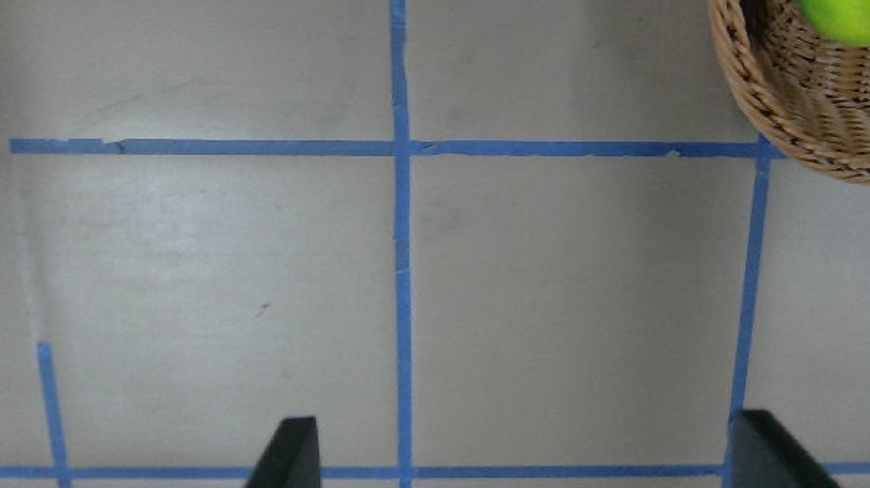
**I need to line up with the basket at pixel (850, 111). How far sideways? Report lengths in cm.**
21.9 cm to the right

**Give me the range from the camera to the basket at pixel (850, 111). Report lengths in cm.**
41.6 cm

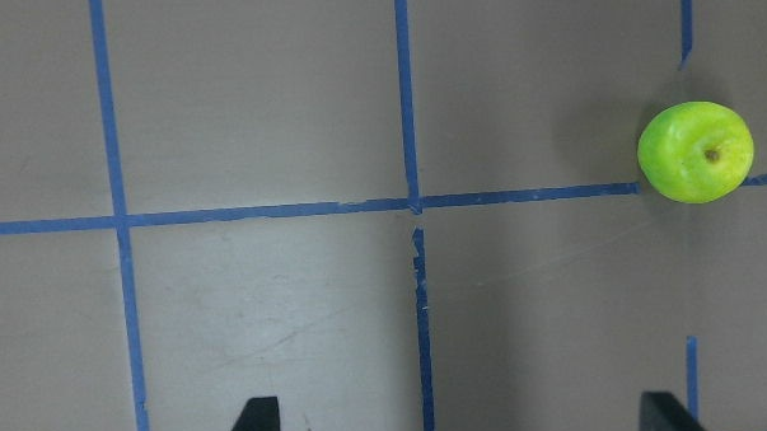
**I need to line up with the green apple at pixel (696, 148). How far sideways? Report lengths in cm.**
20.1 cm to the right

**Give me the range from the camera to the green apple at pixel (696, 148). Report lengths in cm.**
44.5 cm

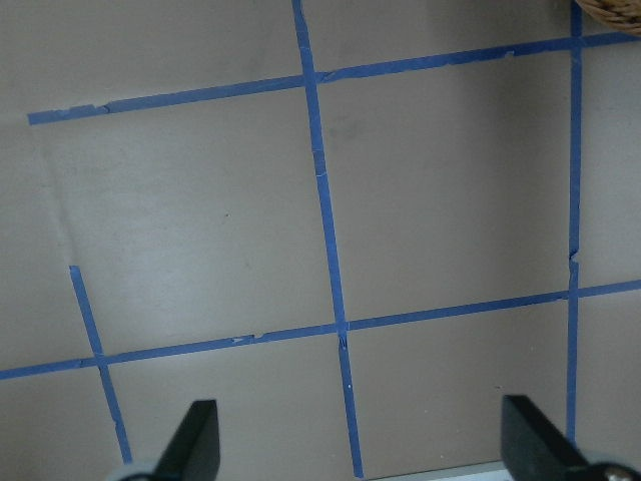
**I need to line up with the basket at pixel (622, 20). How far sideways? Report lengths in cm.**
20.5 cm to the right

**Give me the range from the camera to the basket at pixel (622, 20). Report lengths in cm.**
33.5 cm

